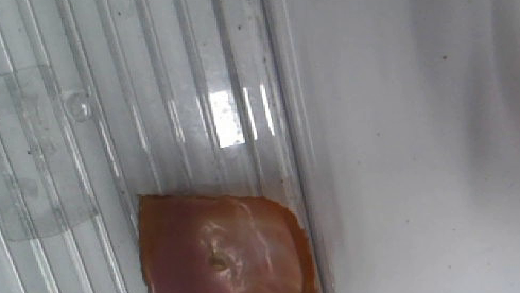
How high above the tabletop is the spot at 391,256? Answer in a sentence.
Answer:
Measured up from the tabletop, the spot at 391,256 is at 0.0 centimeters.
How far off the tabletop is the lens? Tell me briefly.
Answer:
The lens's height over the tabletop is 17.4 centimeters.
